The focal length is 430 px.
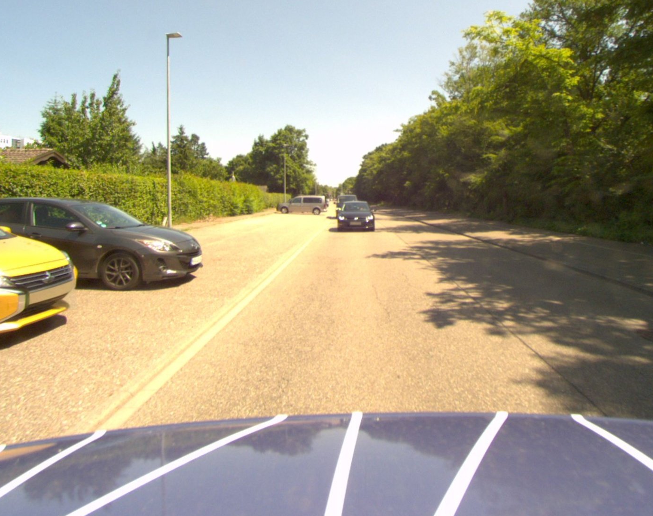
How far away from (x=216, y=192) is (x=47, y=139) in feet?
77.2

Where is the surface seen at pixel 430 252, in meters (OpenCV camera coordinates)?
(3.60, -0.20, 14.51)

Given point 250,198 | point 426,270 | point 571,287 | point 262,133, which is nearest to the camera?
point 571,287

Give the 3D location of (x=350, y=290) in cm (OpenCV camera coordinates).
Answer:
(52, 60, 848)

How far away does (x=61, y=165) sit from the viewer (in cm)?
1802

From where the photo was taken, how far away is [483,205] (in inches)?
1255

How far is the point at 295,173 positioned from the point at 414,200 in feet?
75.3

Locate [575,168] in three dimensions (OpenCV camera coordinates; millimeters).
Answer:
(11702, -4138, 18805)

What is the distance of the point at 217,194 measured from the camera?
27.2m

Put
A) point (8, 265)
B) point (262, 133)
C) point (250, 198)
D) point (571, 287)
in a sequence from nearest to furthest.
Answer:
point (8, 265)
point (571, 287)
point (250, 198)
point (262, 133)

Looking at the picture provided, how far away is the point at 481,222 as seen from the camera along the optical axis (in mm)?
29671

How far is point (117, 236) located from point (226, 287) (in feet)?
6.87

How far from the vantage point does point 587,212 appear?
58.5 ft

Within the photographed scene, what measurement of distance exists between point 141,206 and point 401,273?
12.4 meters

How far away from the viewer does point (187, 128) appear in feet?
213

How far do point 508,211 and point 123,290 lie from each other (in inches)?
1002

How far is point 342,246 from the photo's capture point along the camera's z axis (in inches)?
579

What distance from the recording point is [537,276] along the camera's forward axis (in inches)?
392

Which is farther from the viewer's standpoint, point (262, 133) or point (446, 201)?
point (262, 133)

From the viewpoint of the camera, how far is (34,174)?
12.3 meters

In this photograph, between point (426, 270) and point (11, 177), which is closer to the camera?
point (426, 270)

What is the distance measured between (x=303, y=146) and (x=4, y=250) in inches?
2956
